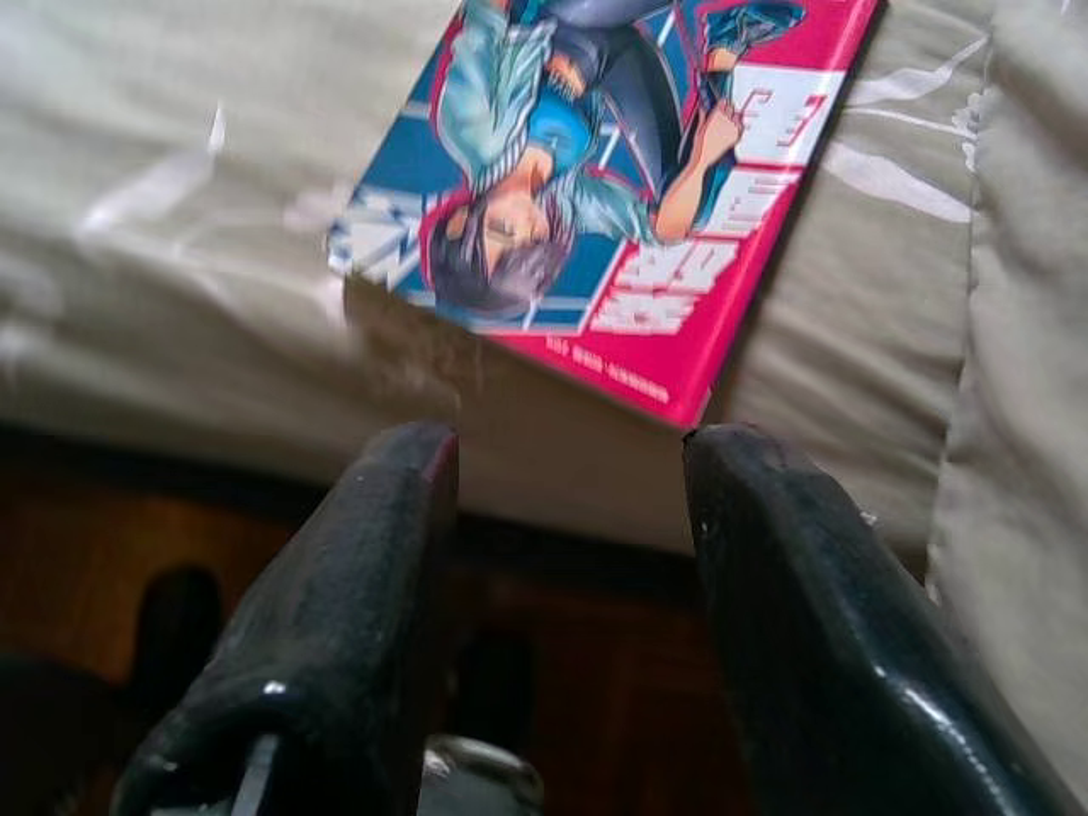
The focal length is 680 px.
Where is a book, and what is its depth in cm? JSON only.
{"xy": [575, 191], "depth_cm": 24.7}
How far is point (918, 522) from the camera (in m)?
0.234
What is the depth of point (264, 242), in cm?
24.7
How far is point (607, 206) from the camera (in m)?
0.246
